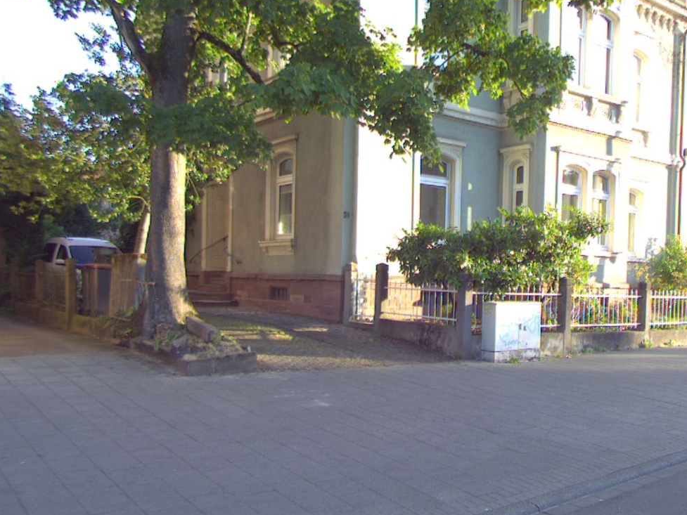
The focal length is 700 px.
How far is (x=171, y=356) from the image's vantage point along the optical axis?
30.5ft

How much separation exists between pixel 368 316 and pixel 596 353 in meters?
4.60

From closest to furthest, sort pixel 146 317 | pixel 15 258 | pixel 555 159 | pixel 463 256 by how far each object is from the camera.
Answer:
1. pixel 146 317
2. pixel 463 256
3. pixel 555 159
4. pixel 15 258

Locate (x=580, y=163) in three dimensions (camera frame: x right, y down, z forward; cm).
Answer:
(579, -222, 1678)

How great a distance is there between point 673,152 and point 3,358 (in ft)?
63.5

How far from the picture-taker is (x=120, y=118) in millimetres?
8705

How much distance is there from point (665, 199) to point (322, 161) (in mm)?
11757

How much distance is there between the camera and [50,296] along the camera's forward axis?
1591 centimetres

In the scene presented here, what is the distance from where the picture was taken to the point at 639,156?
20.2 m

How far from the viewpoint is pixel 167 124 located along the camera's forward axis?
8.97 metres

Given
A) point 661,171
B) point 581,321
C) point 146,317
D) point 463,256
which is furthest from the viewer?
point 661,171

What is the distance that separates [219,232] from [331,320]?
288 inches

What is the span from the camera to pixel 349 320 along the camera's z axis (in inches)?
554

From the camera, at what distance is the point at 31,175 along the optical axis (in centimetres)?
1240

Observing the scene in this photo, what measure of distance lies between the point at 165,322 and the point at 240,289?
817cm

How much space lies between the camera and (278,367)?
954 centimetres

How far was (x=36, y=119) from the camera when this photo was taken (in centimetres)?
1257

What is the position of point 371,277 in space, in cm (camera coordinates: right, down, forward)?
(56, 37, 1367)

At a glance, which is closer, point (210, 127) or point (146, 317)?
point (210, 127)

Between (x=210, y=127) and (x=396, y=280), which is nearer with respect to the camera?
(x=210, y=127)

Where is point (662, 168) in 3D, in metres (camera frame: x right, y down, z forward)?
(9.74, -2.61, 20.82)

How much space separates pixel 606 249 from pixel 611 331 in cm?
410
